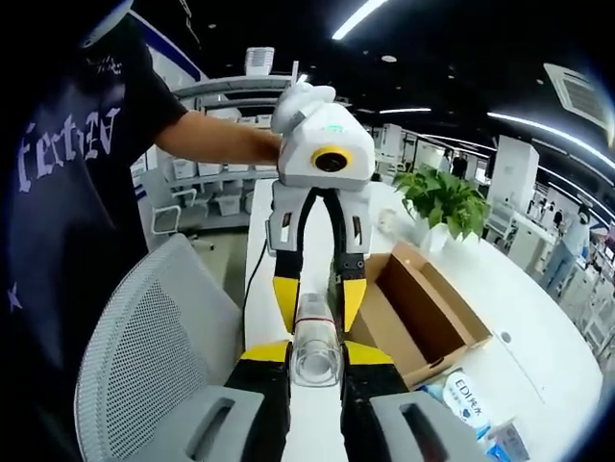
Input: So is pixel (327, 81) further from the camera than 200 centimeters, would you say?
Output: yes
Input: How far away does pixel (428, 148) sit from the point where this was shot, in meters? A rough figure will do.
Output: 4.98 meters
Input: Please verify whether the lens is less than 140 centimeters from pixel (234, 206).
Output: no
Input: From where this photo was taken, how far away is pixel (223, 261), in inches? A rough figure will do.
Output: 74 inches
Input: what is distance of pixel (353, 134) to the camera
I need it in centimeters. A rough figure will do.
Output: 12 centimeters
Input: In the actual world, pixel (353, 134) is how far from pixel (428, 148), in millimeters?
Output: 6581 millimeters
